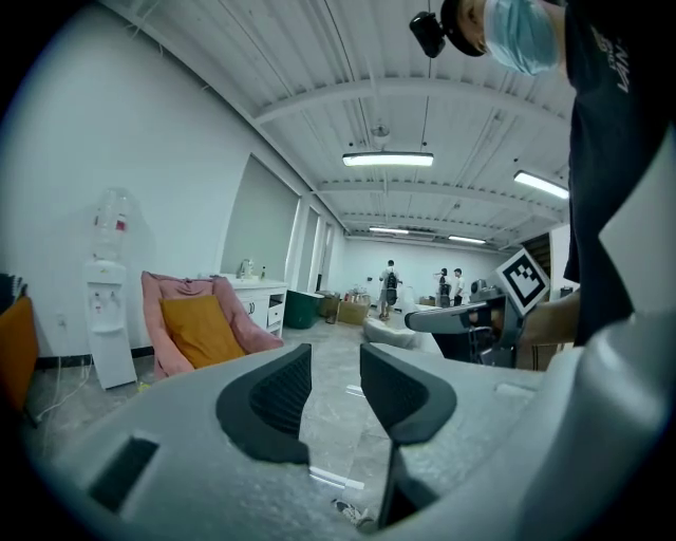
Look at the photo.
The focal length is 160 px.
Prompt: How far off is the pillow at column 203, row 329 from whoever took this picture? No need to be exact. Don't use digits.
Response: sixty-nine centimetres

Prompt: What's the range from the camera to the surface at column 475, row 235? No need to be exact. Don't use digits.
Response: three hundred ninety-three centimetres

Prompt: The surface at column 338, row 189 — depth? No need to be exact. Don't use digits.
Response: three hundred nine centimetres

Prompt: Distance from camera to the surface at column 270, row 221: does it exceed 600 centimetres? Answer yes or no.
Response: no

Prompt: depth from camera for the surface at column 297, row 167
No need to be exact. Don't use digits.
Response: two hundred forty-six centimetres

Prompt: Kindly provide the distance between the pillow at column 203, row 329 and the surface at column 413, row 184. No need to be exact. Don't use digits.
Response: three hundred forty-seven centimetres

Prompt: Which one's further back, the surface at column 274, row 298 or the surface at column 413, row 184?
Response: the surface at column 413, row 184

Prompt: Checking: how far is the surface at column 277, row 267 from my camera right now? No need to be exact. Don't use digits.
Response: two hundred eighty-one centimetres

